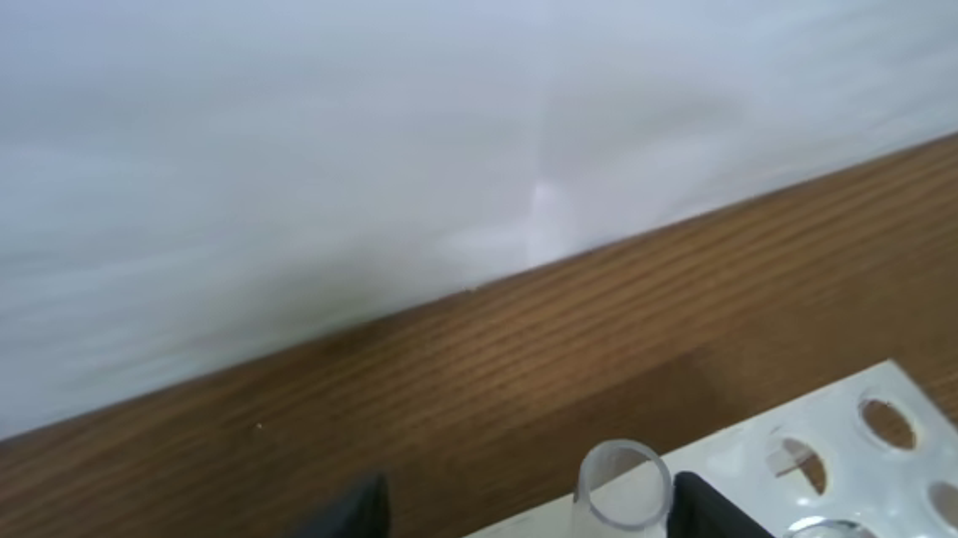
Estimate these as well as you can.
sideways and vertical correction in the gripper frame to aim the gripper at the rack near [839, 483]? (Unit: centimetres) right 7.6 / down 2.5
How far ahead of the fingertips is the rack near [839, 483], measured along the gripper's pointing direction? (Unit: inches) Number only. 1.4
